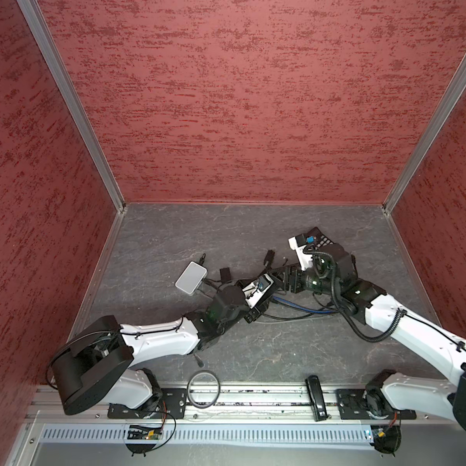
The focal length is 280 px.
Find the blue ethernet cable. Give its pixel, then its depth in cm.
(284, 301), 94.7 cm
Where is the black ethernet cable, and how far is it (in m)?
(207, 280), 0.980 m
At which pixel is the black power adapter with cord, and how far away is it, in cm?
(225, 273), 100.7 cm
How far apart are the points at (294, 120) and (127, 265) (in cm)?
79.2
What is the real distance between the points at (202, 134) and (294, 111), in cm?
32.9
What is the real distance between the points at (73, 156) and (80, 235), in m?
0.269
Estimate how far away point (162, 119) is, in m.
0.963
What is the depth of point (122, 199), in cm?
125.1
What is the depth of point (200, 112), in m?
0.942
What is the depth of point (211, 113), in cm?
94.4
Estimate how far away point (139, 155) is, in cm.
108.5
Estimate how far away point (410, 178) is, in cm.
113.5
